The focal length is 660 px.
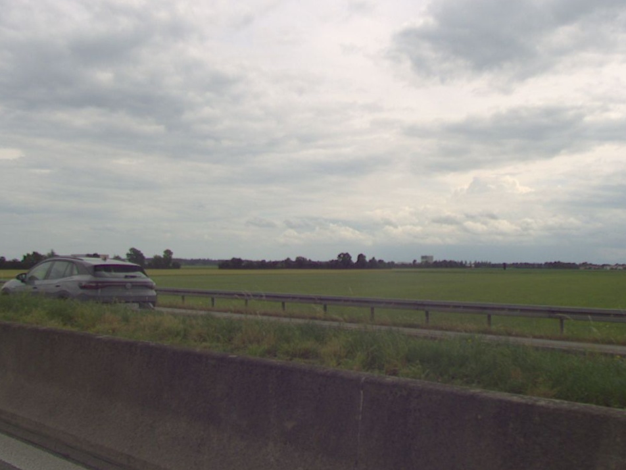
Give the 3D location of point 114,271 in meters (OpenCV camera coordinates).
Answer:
(-3.75, 0.66, 12.46)

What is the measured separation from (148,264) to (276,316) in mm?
6332

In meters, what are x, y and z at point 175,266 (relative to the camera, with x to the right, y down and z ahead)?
(-2.33, 0.52, 11.21)

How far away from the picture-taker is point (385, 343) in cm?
1378

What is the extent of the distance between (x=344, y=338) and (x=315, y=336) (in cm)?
69

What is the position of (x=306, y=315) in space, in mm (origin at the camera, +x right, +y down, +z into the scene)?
(-48, 658, 5506)

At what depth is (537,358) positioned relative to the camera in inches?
455

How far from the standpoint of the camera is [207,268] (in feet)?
36.4

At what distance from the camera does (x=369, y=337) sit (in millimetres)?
15255

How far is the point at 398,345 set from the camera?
530 inches

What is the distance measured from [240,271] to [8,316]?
4.68 m

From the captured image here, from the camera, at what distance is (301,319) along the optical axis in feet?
20.3

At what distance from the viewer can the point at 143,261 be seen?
12039 millimetres

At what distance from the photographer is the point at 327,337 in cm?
1527

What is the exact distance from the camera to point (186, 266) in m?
11.1
